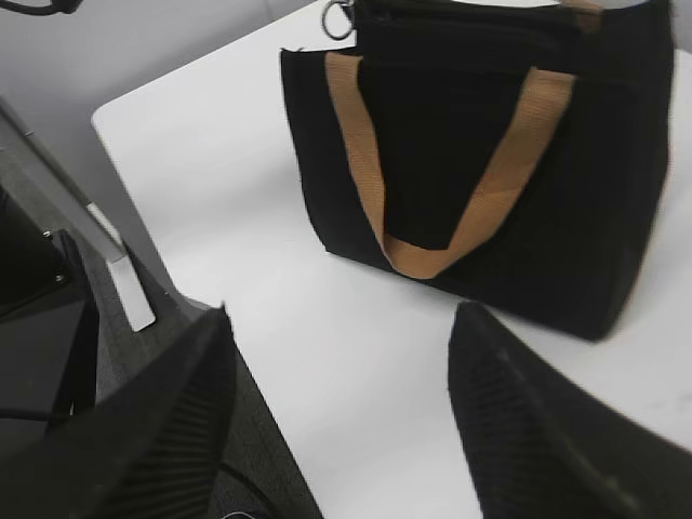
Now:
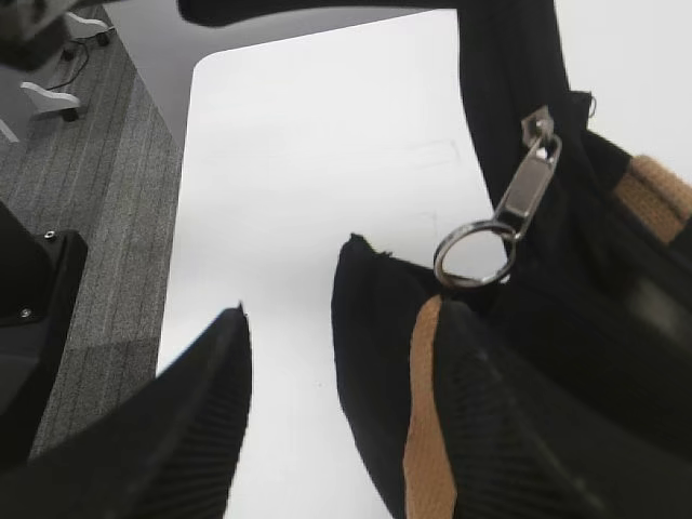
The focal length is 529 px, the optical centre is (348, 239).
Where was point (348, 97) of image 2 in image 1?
[250, 91]
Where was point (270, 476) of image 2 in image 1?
[296, 284]
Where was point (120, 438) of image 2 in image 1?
on the gripper
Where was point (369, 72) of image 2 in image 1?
[258, 73]
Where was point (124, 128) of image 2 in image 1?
hidden
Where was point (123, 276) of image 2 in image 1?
hidden
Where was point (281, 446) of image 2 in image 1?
[296, 268]
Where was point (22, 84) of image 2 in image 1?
out of view
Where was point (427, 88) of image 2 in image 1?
hidden
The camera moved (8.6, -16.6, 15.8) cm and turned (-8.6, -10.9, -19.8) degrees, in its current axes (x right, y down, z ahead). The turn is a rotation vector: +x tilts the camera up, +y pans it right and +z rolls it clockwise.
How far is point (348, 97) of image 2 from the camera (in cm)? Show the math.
In image 1: (250, 91)
Lens distortion: small
Without the rotation = (250, 91) rotated by (8.6, 10.9, 19.8) degrees = (420, -5)
Parallax in y = -5 - 97 = -102 px
Pixels from centre = -5 - 239 = -244 px
Depth = (focal length × move down - pixels from centre × move ahead) / parallax = (529 × (-16.6) - (-244) × 15.8) / (-102) = (-8781.4 - (-3855.2)) / (-102) = -4926.2 / (-102) = 48.3 cm
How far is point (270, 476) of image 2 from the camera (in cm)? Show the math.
In image 1: (296, 284)
Lens distortion: small
Without the rotation = (296, 284) rotated by (8.6, 10.9, 19.8) degrees = (397, 203)
Parallax in y = 203 - 476 = -273 px
Pixels from centre = 203 - 239 = -36 px
Depth = (focal length × move down - pixels from centre × move ahead) / parallax = (529 × (-16.6) - (-36) × 15.8) / (-273) = (-8781.4 - (-568.8)) / (-273) = -8212.6 / (-273) = 30.1 cm
